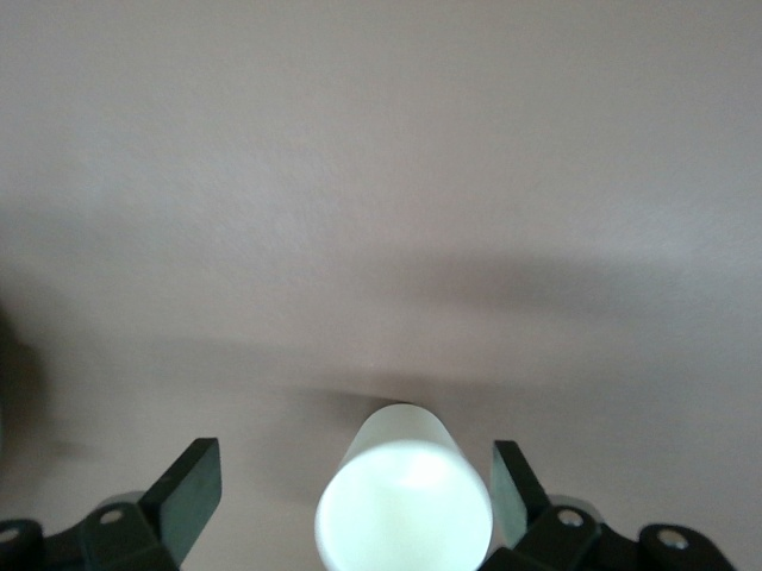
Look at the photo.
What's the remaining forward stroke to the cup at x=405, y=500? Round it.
0.04 m
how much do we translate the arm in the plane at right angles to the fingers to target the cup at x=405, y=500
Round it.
right: 0.02 m; down: 0.03 m
